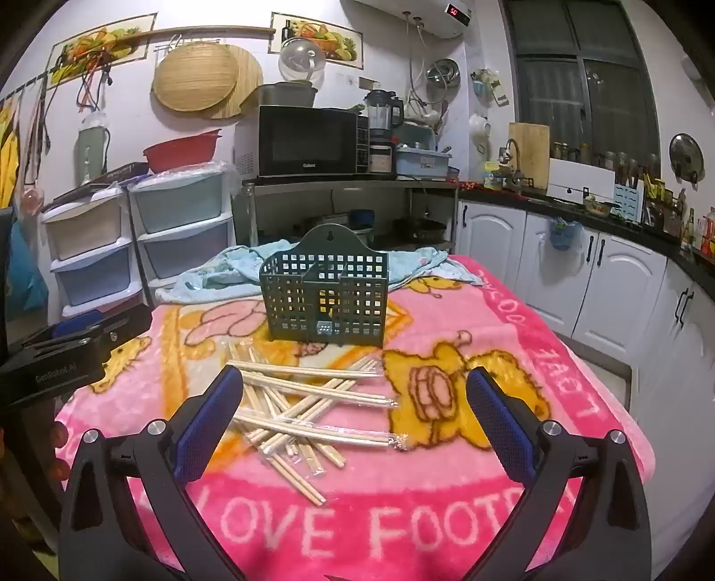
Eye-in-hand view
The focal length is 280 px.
- How far is it from the spot at (550,351) over to the spot at (293,344)? Report lengths in meters.
- 0.406 m
- depth check: the dark green perforated utensil holder at (324,296) vs the crumpled light blue cloth at (233,267), which is farther
- The crumpled light blue cloth
- what depth is the spot at (393,123) at
Report lengths in meters.
- 1.067 m
- what depth is the microwave shelf at (328,187) at
Report lengths in meters.
- 0.945 m
- In this picture, how far from the camera is the spot at (383,260)? Report lengths in meters.
- 0.408 m
- From where this photo was taken, how far away is the pink cartoon blanket at (500,357)? Report lengths in meters.
- 0.354 m
